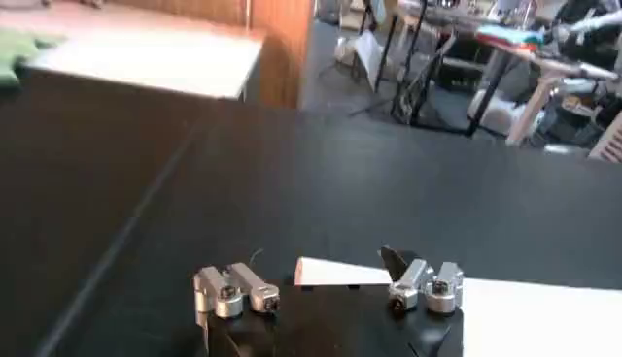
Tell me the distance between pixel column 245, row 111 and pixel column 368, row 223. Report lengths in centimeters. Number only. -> 29.3
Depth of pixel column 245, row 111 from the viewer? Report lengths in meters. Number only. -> 0.532
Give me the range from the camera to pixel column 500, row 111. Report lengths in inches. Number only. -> 106.3
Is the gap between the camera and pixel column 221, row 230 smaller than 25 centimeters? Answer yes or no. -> No.
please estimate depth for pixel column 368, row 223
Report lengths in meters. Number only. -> 0.359
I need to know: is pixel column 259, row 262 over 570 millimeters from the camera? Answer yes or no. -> No.
